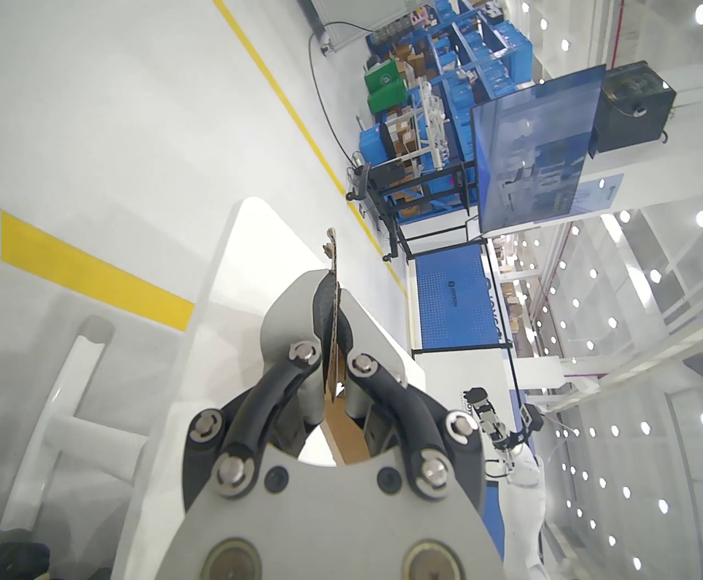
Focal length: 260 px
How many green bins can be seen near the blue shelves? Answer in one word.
Two

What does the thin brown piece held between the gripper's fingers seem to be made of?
Cardboard

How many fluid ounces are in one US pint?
16 fluid ounces

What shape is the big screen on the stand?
Rectangular

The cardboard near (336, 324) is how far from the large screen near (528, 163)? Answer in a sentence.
Between the large screen near (528, 163) and the cardboard near (336, 324), the distance is 266.7 centimetres.

